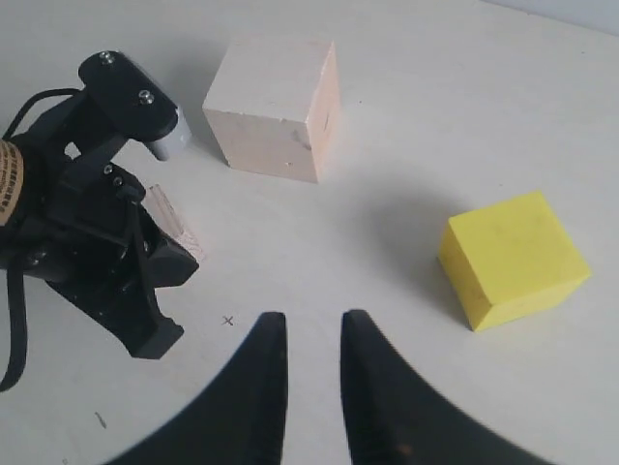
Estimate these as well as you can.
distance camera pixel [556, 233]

28.8 centimetres

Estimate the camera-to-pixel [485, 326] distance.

32.0 centimetres

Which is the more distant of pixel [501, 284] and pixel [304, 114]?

Pixel [304, 114]

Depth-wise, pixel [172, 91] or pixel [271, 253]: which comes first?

Pixel [271, 253]

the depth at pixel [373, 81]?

44.4 centimetres

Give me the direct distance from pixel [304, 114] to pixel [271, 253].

11.3 centimetres

